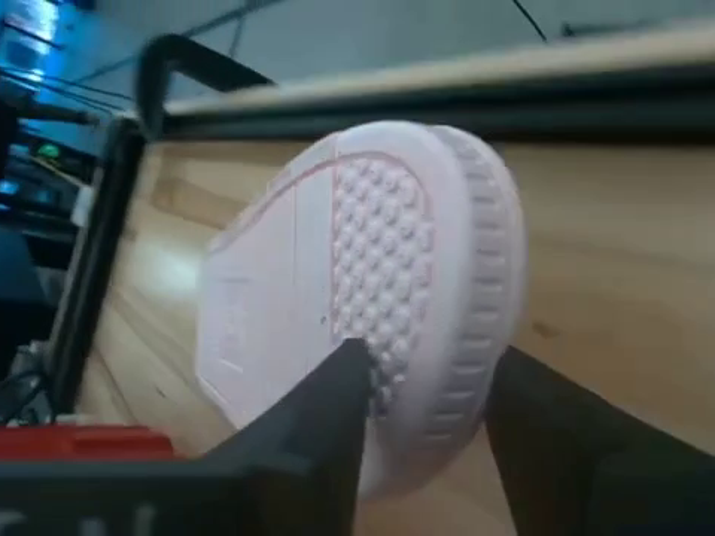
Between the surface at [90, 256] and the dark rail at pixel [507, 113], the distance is 50.4 centimetres.
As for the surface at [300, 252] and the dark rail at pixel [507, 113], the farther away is the dark rail at pixel [507, 113].
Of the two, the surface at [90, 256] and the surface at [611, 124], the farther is the surface at [90, 256].
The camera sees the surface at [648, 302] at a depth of 13.9 centimetres.
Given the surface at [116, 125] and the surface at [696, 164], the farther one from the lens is the surface at [116, 125].
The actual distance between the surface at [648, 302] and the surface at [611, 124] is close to 5.8 centimetres.
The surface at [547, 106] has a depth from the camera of 17.1 centimetres.
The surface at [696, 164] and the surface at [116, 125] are 56.9 centimetres apart.
